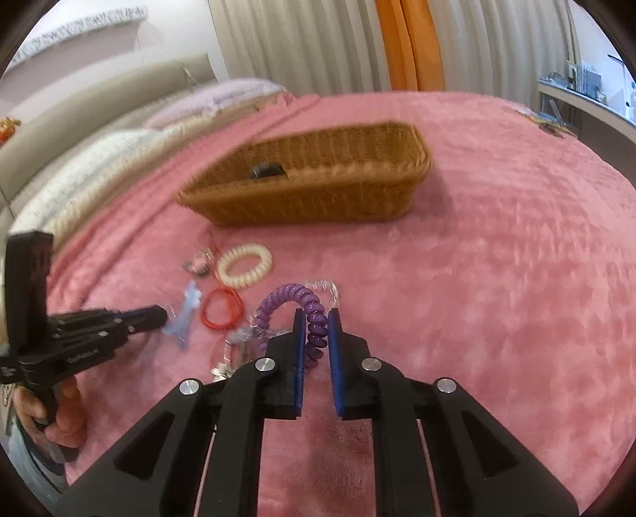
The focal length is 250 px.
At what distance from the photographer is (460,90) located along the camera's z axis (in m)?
1.284

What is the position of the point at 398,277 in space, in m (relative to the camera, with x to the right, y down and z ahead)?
(0.060, 0.014, 0.174)

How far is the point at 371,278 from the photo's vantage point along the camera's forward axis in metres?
0.180

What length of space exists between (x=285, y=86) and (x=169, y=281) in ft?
6.864

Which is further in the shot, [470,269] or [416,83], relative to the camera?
[416,83]

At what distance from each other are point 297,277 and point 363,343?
0.114m

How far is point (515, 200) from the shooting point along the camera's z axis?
207 mm

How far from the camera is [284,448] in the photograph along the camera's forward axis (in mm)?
102

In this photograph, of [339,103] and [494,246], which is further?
[339,103]

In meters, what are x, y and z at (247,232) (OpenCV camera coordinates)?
(-0.079, -0.030, 0.269)

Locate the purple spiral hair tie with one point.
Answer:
(296,306)

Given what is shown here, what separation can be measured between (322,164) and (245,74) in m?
2.143

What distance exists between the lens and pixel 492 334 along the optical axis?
0.121 meters

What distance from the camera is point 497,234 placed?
17.9cm

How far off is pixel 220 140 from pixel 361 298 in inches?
30.71

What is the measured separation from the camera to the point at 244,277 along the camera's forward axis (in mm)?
207

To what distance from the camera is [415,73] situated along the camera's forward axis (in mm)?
1307
